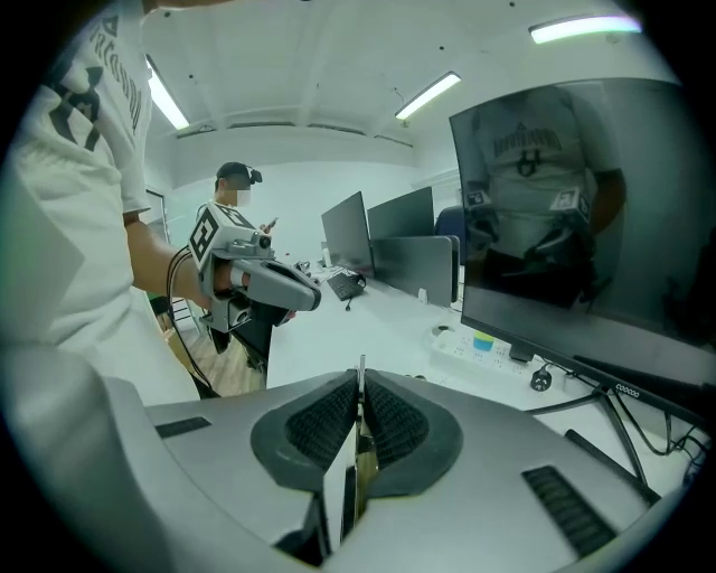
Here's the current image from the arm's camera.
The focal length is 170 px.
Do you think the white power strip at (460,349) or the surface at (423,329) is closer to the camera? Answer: It looks like the white power strip at (460,349) is nearer.
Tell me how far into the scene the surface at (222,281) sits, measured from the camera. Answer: Its depth is about 6.8 inches.
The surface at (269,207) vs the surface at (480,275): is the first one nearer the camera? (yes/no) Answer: No.
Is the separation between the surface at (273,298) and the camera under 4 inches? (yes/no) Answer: No.
